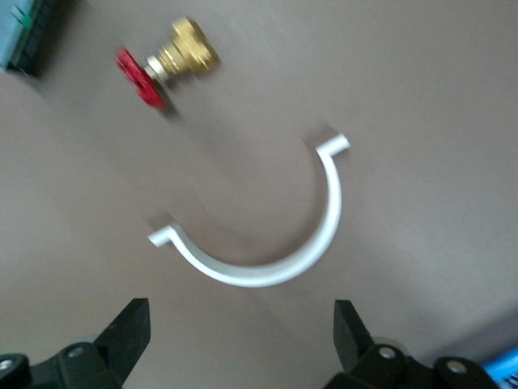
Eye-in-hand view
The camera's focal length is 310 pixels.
If someone blew on the red-handled brass valve at (175, 60) from the side facing away from the middle of the photo, which way would it drift in the image, left or right?
Answer: right
If the white curved clip at (267, 272) and the red-handled brass valve at (175, 60) traded places, would the red-handled brass valve at (175, 60) then be on the right or left of the white curved clip at (267, 272) in the photo?
Answer: right
